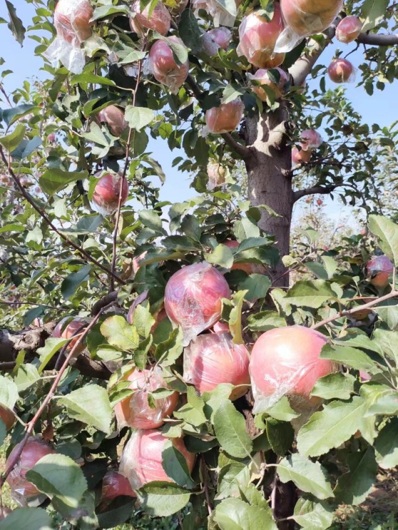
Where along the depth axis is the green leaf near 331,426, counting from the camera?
564 millimeters
